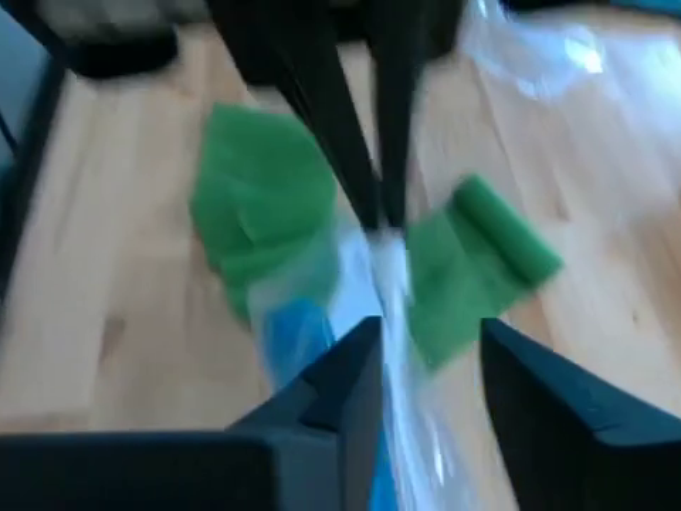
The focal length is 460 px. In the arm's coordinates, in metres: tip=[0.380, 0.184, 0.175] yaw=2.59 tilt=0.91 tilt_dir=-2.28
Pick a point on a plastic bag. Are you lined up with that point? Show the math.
Plastic bag: pixel (422, 488)
Going straight down, the gripper lands at: (346, 448)
Gap right in the picture ~ 0.044 m
Gap up in the picture ~ -0.021 m
Picture right, in the arm's axes = (cos(yaw), sin(yaw)) = (cos(2.59), sin(2.59)) = (-0.852, 0.524)
Picture up, in the arm's axes = (-sin(yaw), cos(yaw)) = (-0.524, -0.852)
Move = gap right * picture right + gap up * picture up = 0.044 * (-0.852, 0.524) + (-0.021) * (-0.524, -0.852) = (-0.026, 0.041) m
New position = tip + move = (0.380, 0.184) + (-0.026, 0.041) = (0.354, 0.225) m
Length of the move = sqrt((-0.026)**2 + 0.041**2) = 0.049 m
Lined up (within 0.02 m)? 0.049 >= 0.02, so no
